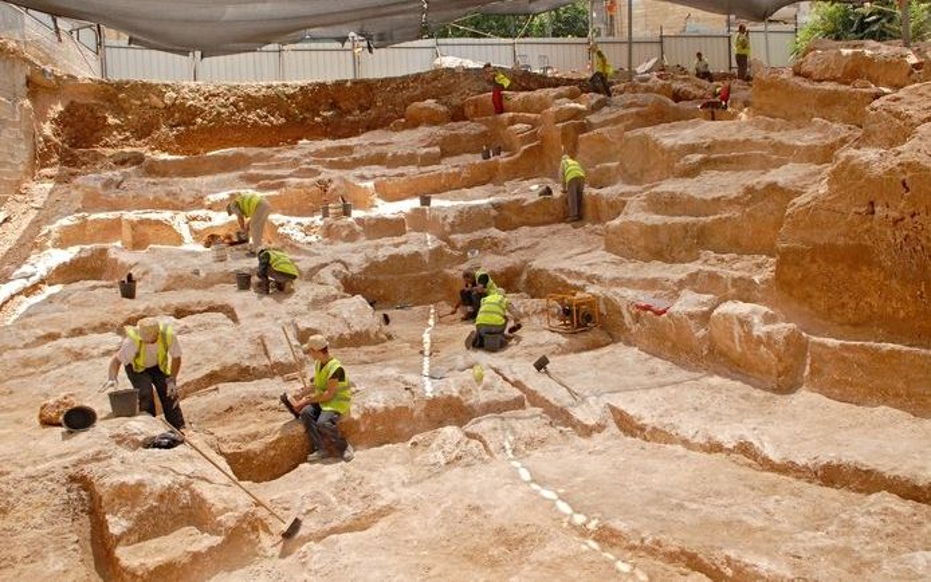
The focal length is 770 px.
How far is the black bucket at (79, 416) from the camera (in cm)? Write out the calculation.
Opposite edges: (61, 418), (97, 418)
Real span ≈ 24.3 cm
Span in pixels = 97 - 61 = 36 px
Depth = focal length · real span / span in pixels = 770 · 24.3 / 36 = 519.8 cm
